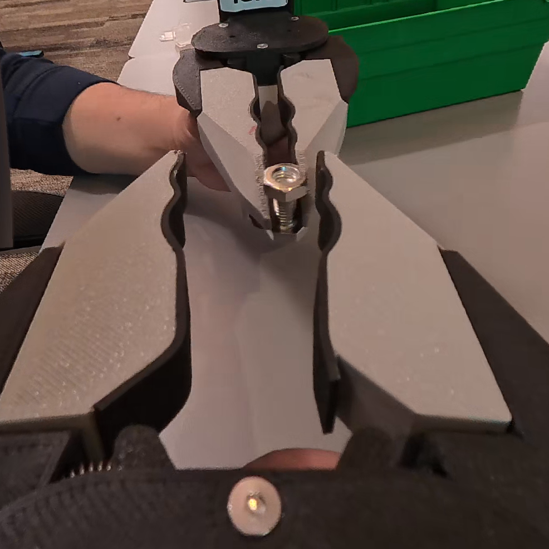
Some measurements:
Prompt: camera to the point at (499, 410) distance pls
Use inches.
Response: 2.7 inches

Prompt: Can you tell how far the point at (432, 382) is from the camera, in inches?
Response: 2.9 inches

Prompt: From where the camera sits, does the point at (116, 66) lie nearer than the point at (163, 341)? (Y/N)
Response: N

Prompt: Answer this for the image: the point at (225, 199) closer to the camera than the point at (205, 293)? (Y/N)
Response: N

